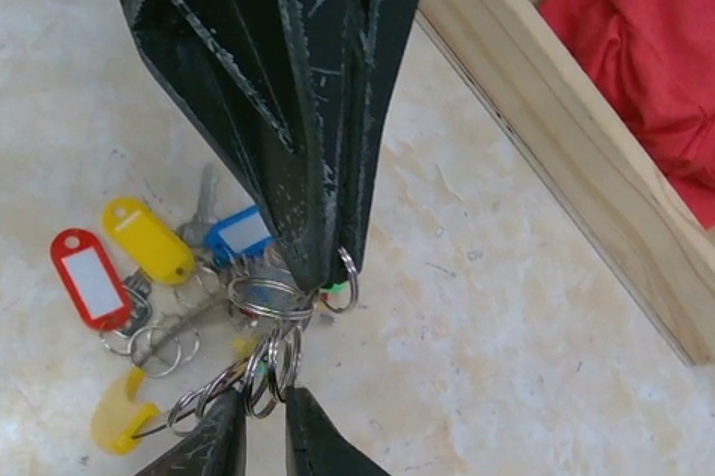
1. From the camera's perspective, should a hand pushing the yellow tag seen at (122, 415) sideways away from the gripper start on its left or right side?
right
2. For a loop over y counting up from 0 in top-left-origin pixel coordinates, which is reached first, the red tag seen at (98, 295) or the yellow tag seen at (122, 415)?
the red tag
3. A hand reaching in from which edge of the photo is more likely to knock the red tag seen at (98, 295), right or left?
left
